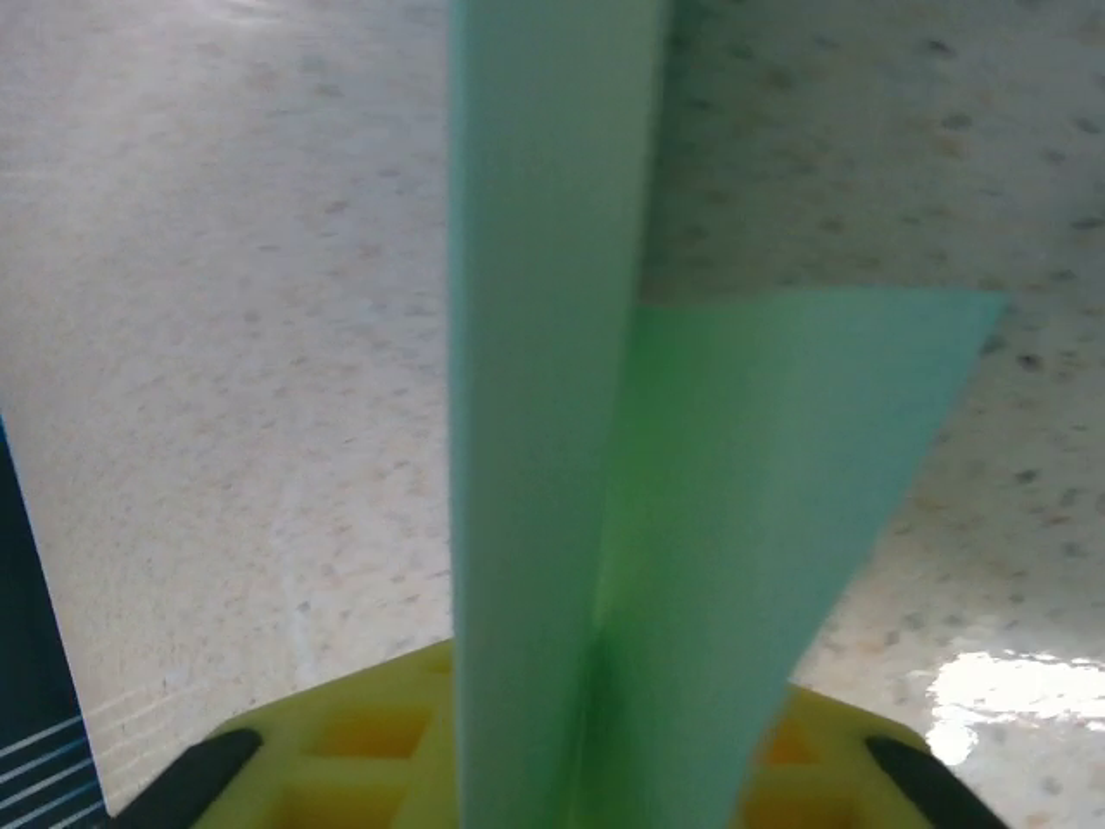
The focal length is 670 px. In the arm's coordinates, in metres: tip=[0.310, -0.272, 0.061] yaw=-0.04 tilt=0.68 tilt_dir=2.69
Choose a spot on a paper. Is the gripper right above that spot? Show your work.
Paper: pixel (781, 415)
Going straight down, the gripper lands at: (716, 543)
Gap right in the picture: about 0.012 m
Gap up in the picture: about 0.027 m
Picture right, in the arm's axes = (cos(yaw), sin(yaw)) = (cos(-0.04), sin(-0.04)) = (0.999, -0.040)
Picture up, in the arm's axes = (-sin(yaw), cos(yaw)) = (0.040, 0.999)
Move = gap right * picture right + gap up * picture up = 0.012 * (0.999, -0.040) + 0.027 * (0.040, 0.999) = (0.013, 0.026) m
New position = tip + move = (0.310, -0.272) + (0.013, 0.026) = (0.323, -0.246) m
Distance to move = sqrt(0.013^2 + 0.026^2) = 0.029 m
Lined up (within 0.02 m)? 0.029 >= 0.02, so no
